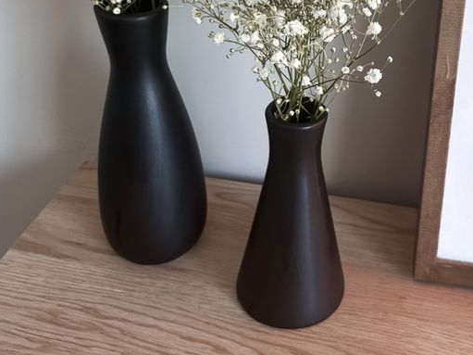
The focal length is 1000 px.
From where the picture was taken, the matte black ceramic vase at (x=146, y=144) is about 731mm away.
The distance from the camera to the vase base at (x=290, y=318) comes out to 704mm.
The camera sees the vase rim at (x=132, y=15) at a depth of 701mm.
Point (x=139, y=228) has a depth from the camera of 746mm.
From where the picture was taken, point (x=361, y=111) is about 813mm away.
